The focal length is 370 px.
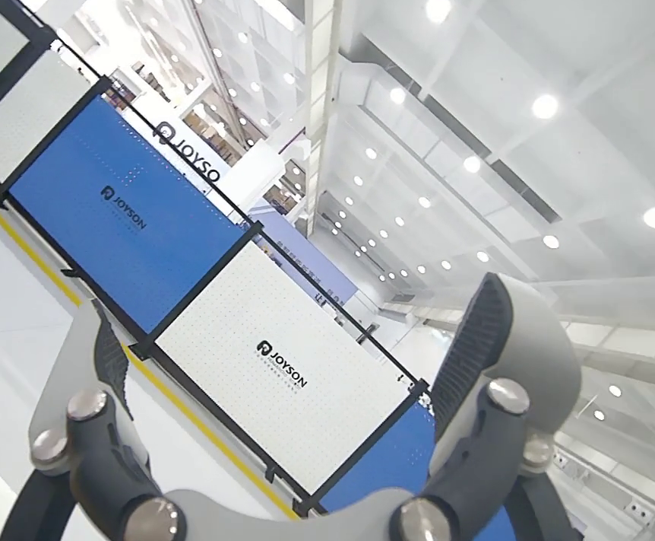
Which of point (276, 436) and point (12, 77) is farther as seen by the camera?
point (276, 436)

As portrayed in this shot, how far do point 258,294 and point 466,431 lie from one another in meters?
1.933

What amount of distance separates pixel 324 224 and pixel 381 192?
4.122ft

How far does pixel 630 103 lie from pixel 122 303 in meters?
4.730

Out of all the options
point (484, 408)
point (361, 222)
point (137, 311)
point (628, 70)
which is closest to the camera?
point (484, 408)

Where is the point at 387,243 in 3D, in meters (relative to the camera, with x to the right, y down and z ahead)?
(1.121, -0.405, 7.184)

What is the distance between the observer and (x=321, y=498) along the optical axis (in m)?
2.286

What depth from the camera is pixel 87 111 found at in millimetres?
2030

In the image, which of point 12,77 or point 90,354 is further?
point 12,77

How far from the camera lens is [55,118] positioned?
6.700 feet

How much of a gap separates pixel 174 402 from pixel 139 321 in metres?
0.496

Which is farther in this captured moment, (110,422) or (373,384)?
(373,384)

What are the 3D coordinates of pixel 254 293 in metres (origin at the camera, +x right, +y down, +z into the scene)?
(-0.399, 0.152, 1.957)

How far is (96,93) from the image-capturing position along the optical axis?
6.692 ft

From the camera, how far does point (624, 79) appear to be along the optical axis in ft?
11.209

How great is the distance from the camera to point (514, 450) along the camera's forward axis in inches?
2.71

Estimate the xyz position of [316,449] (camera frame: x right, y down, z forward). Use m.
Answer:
(-0.072, 1.070, 2.172)

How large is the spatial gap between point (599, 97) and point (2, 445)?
5.161 m

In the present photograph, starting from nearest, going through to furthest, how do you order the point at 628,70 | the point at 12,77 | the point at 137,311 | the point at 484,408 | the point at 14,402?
the point at 484,408
the point at 12,77
the point at 14,402
the point at 137,311
the point at 628,70

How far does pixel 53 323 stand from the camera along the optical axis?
1803 mm

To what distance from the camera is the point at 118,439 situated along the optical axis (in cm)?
7.6

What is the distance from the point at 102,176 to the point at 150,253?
1.795 ft

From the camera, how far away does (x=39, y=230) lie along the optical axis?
78.46 inches
